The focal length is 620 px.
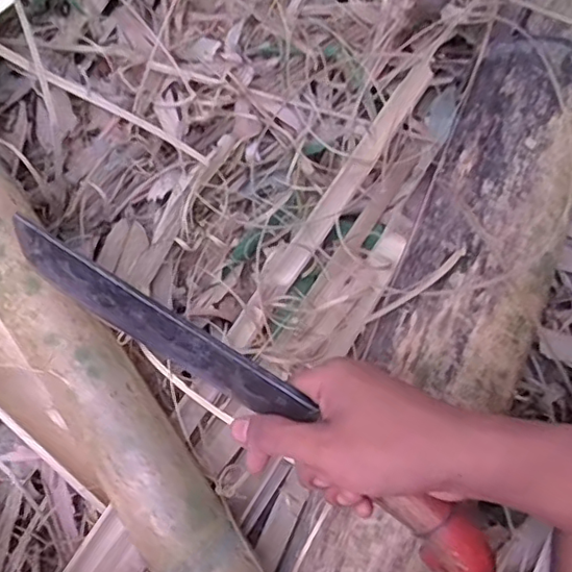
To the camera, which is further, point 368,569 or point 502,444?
point 368,569

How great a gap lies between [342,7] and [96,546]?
0.529 metres

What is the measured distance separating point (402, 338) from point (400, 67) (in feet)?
0.917

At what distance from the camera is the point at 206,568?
0.404m

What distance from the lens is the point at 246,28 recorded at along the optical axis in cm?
61.9

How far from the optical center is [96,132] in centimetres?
61.4

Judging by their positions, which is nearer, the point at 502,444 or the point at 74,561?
the point at 502,444

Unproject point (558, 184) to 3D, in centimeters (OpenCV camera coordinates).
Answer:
(20.3, -7.5, 46.3)

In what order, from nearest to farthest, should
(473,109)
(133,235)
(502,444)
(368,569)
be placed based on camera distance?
1. (502,444)
2. (368,569)
3. (473,109)
4. (133,235)

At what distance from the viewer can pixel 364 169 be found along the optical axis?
1.821 feet

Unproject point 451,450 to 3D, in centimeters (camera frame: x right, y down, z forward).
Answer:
(7.9, 7.9, 29.4)

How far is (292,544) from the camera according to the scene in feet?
1.478

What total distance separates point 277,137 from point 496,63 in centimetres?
20.2

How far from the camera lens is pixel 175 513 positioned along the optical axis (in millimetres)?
413

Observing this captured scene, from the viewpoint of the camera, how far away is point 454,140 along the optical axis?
0.503 meters

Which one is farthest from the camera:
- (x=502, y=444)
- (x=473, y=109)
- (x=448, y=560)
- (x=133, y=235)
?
(x=133, y=235)

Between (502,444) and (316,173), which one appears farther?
(316,173)

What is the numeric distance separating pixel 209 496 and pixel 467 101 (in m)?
0.374

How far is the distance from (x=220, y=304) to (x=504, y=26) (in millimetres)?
329

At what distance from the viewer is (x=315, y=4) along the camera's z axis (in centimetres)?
62.3

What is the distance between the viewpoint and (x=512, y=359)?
1.455 feet

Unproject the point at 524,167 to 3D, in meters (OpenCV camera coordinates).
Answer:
(0.177, -0.088, 0.462)

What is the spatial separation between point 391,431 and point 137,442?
20.1cm
